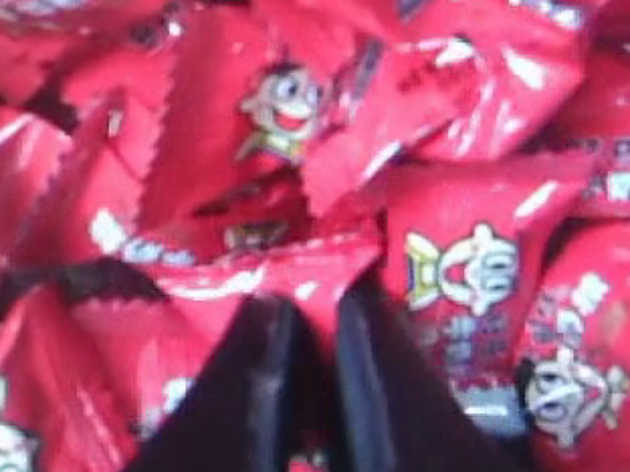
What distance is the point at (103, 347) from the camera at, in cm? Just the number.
12.4
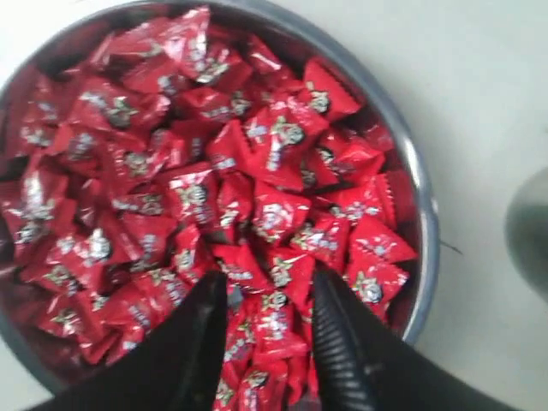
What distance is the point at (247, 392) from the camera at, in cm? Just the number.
22.4
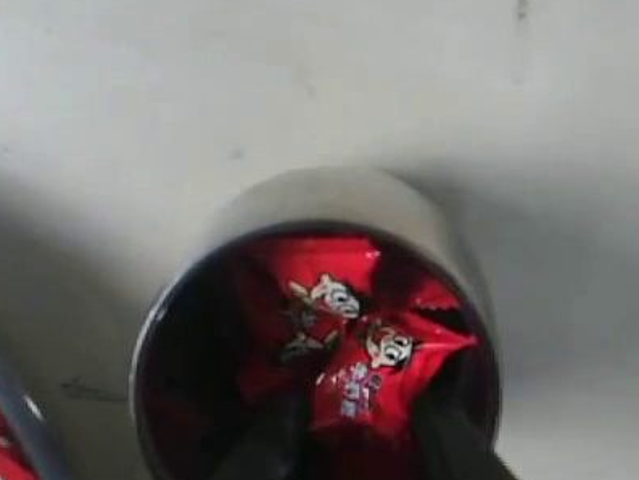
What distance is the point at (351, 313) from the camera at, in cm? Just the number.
15.2
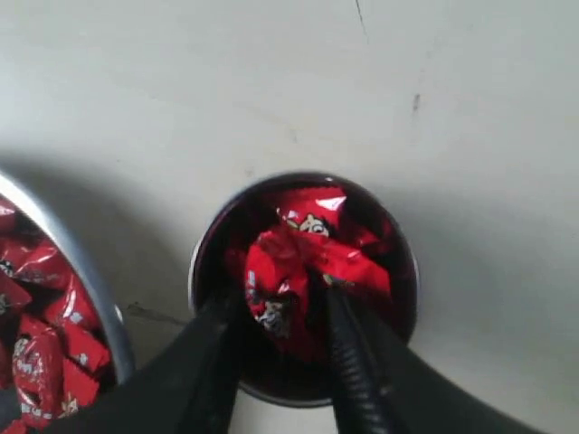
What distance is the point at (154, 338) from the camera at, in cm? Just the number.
20.5
